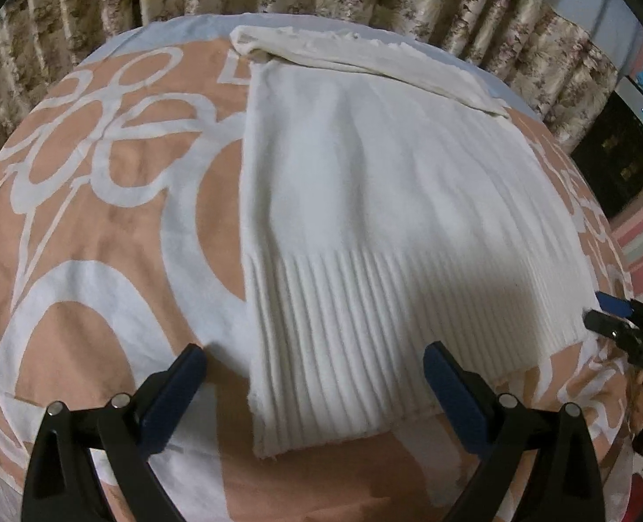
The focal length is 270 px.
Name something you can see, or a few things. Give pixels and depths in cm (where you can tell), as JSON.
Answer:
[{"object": "striped rug", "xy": [641, 240]}, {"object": "white knit garment", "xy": [379, 222], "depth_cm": 16.1}, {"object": "dark cabinet", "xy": [620, 161]}]

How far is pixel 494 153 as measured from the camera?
0.804ft

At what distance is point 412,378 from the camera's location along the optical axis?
4.64 inches

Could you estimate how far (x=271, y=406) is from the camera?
0.099 meters

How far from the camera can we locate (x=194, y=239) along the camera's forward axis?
0.441 feet

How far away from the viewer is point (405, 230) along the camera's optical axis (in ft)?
0.532

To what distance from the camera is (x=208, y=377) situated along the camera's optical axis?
104mm

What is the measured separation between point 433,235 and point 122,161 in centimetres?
22.8

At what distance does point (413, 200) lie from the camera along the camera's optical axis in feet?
0.581

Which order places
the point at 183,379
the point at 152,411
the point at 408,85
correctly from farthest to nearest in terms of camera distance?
the point at 408,85, the point at 183,379, the point at 152,411

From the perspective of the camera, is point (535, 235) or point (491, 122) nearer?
point (535, 235)

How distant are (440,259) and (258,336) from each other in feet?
0.382

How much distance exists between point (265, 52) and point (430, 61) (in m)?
0.311

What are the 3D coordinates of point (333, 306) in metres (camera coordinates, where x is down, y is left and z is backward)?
(0.022, -0.006, -0.129)

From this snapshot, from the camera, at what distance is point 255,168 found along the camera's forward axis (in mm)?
163

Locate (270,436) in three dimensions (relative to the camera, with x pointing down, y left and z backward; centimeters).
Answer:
(7.1, 2.0, -9.2)

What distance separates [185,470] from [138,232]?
12.7 centimetres

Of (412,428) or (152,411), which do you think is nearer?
(152,411)
